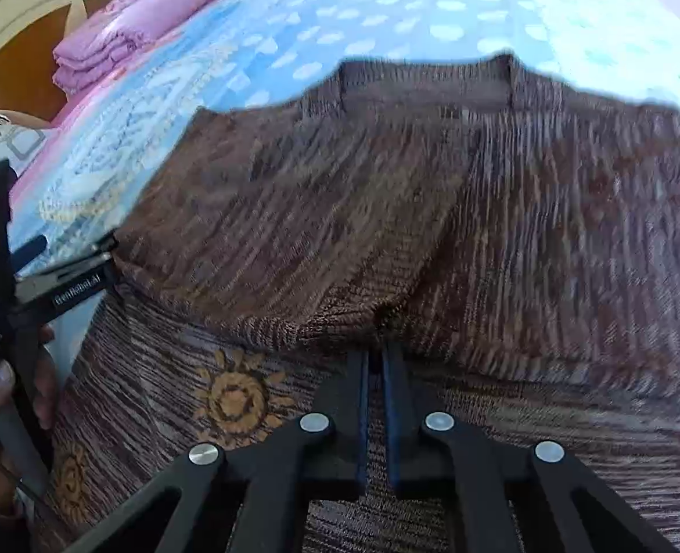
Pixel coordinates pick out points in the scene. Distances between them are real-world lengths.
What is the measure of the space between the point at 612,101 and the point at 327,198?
0.184 m

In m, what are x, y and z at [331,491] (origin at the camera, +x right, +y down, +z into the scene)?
(-0.003, 0.046, 0.066)

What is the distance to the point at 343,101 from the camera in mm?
231

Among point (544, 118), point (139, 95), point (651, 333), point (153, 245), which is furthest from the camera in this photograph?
point (139, 95)

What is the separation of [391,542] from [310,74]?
34.1 cm

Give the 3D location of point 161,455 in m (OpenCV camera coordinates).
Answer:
(-0.088, 0.087, 0.141)

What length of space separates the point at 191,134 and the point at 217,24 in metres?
0.443

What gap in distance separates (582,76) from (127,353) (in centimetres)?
34.8

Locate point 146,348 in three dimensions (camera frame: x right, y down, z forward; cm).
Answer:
(-10.9, 4.1, 17.6)

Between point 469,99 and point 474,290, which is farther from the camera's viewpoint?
point 469,99

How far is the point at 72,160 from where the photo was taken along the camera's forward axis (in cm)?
42.6

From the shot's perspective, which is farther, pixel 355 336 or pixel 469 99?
pixel 469 99

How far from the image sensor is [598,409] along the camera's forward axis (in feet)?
0.308

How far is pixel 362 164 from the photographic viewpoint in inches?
7.52

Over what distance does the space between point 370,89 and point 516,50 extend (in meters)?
0.123

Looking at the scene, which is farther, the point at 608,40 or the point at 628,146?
the point at 608,40

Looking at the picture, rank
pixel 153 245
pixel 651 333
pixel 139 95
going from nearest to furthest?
pixel 651 333 → pixel 153 245 → pixel 139 95

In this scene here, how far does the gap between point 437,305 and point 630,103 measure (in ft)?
0.586

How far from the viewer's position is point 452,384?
4.66 inches

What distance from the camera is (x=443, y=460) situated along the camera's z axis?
6.7cm

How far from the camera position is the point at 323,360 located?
0.141 m

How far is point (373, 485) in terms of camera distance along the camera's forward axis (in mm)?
109

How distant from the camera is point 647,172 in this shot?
11.8cm
